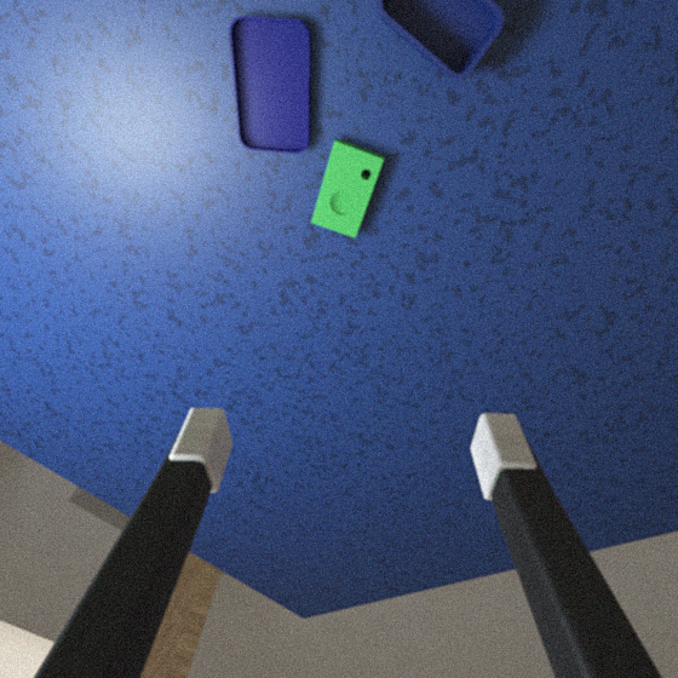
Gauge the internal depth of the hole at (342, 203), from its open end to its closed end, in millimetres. 3 mm
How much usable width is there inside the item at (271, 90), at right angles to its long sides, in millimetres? 56 mm
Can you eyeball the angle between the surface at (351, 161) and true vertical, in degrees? 90 degrees
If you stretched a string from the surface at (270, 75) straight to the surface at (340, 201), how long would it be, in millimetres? 108 mm
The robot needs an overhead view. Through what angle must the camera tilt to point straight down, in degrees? 36 degrees
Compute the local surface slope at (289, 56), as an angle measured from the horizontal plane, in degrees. 0 degrees
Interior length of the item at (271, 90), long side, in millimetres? 85 mm
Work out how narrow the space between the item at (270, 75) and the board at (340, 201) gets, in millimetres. 20 mm
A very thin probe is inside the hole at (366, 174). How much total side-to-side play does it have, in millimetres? 9 mm
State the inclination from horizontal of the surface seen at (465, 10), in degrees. 0 degrees
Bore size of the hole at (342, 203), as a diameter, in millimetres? 21 mm
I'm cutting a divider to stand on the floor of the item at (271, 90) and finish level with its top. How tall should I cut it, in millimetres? 8 mm
